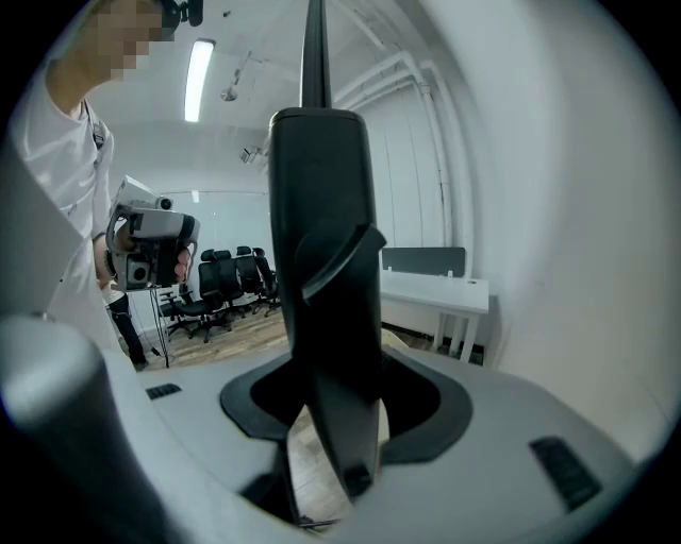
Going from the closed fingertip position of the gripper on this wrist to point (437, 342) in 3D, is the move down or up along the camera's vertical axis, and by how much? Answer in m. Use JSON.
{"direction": "down", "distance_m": 0.677}

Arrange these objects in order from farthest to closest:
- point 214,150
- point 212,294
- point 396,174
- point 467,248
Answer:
point 214,150
point 212,294
point 396,174
point 467,248

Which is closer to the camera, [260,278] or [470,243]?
[470,243]

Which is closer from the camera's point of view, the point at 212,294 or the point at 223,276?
the point at 212,294

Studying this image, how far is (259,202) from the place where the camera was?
10.419 feet

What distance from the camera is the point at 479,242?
102.6 cm

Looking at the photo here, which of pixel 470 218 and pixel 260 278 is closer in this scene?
pixel 470 218

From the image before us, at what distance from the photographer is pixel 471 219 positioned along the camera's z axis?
3.323 ft

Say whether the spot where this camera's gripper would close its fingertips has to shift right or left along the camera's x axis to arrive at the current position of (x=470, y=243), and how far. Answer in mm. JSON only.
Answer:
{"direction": "right", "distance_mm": 975}

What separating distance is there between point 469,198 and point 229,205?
3.87 metres

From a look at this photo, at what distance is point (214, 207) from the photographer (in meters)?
2.60

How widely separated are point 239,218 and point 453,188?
3631 millimetres

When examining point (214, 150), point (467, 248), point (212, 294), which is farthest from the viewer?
point (214, 150)

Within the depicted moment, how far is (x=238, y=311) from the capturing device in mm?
2471

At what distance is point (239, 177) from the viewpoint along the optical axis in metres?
2.84

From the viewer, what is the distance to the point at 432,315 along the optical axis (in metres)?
1.46

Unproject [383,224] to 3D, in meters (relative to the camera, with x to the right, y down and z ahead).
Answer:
(0.420, -0.468, 1.660)

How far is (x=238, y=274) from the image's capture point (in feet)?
8.55

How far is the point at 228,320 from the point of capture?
2258 mm

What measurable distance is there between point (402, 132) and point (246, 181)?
10.609ft

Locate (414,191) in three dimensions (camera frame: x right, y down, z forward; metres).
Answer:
(0.655, -0.717, 1.351)

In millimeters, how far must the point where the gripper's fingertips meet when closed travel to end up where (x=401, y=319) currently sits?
1843

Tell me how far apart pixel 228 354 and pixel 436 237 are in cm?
244.1

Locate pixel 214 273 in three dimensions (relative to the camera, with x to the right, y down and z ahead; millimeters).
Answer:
(-2082, 85, 2169)

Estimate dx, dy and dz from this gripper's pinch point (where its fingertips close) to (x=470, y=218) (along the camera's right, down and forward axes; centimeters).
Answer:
(97.4, -43.6, 90.7)

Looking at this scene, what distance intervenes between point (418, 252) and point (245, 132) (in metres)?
4.29

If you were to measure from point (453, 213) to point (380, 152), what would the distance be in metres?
1.04
